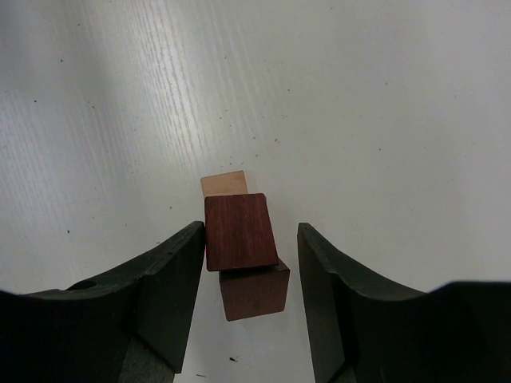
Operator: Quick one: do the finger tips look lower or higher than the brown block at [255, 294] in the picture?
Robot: In the picture, the finger tips appear higher than the brown block at [255, 294].
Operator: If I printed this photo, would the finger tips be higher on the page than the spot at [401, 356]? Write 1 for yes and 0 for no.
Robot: 1.
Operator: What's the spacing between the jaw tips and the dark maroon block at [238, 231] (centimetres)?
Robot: Close to 1.0 centimetres.
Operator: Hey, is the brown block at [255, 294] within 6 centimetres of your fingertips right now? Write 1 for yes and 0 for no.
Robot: 1
